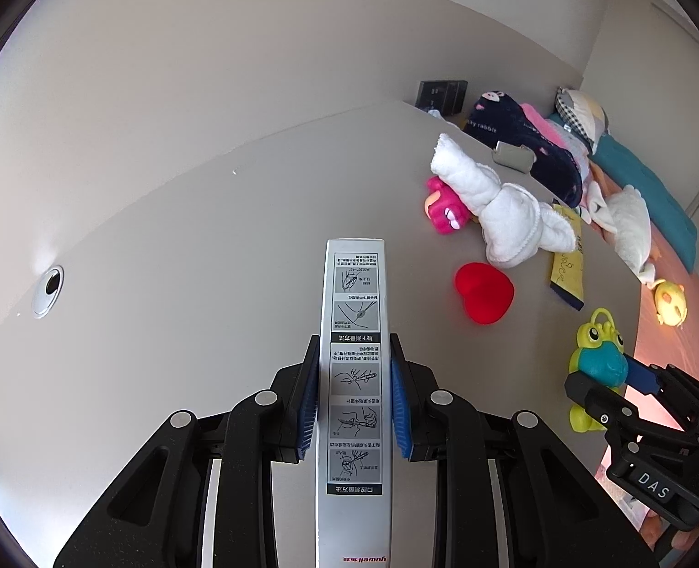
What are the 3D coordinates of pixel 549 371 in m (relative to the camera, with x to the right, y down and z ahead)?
(0.156, 0.069, 0.174)

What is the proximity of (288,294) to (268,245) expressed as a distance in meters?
0.049

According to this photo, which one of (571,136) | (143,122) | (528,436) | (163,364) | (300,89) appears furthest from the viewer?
(571,136)

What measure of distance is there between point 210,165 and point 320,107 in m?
0.171

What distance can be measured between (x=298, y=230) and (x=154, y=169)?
0.190 metres

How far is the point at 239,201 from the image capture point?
24.4 cm

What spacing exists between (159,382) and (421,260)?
215 millimetres

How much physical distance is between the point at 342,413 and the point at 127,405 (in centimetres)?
16.3

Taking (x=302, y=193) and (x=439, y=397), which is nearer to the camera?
(x=439, y=397)

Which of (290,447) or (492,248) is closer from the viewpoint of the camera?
(290,447)

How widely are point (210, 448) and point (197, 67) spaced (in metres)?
0.311

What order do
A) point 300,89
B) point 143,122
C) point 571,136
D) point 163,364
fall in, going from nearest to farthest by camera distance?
point 163,364, point 143,122, point 300,89, point 571,136

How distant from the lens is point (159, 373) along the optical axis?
154 mm

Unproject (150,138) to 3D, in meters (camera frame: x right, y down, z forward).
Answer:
(-0.206, -0.149, 0.208)

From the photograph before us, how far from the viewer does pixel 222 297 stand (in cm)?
18.9

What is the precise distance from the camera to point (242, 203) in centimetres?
24.3

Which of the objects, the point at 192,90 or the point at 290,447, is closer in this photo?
the point at 290,447

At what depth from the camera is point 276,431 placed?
6.8cm

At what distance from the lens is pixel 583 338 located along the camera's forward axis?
127 mm

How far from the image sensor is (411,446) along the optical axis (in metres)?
0.066

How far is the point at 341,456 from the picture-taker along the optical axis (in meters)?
0.081

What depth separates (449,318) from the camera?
19.4 centimetres

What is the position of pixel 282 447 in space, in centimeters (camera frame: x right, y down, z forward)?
(-1.8, 4.3, 6.4)
